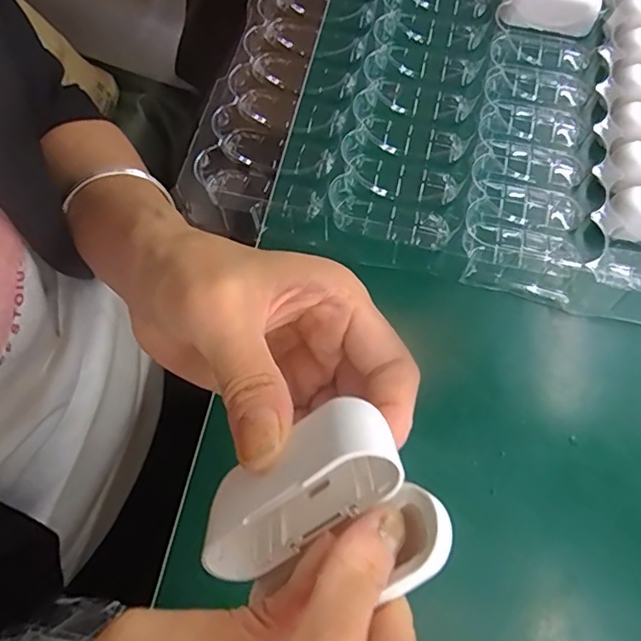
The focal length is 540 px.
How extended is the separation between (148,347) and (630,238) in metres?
0.261

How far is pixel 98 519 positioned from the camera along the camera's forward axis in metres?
0.374

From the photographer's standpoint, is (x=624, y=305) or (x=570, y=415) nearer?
(x=624, y=305)

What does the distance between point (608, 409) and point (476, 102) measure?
235 millimetres

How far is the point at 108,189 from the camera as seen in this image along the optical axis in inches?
10.91

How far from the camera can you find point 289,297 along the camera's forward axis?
0.198 meters

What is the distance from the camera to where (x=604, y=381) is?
376 mm

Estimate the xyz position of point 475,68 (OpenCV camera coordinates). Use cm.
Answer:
(10.4, -16.9, 34.0)

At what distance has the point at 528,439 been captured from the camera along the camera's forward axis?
0.433 meters

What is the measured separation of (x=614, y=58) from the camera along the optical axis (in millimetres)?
317

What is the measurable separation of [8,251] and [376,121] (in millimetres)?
214

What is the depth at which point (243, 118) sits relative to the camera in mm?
328

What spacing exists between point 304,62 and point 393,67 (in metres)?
0.060

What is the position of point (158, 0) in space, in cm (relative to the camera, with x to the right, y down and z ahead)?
(-26.4, -52.5, 85.1)

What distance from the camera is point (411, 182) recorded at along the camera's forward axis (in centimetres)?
31.5

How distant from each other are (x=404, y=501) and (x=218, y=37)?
1.503 metres

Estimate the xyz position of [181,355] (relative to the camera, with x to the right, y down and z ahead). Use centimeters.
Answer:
(-5.3, 1.2, 21.3)

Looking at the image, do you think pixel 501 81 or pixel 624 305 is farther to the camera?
pixel 501 81

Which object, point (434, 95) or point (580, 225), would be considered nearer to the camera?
point (580, 225)

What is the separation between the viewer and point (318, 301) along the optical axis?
0.196 m

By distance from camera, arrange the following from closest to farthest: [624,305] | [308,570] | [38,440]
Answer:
[308,570] → [624,305] → [38,440]

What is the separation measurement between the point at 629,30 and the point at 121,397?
0.407 metres

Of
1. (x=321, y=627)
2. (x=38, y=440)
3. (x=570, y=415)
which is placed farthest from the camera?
(x=570, y=415)
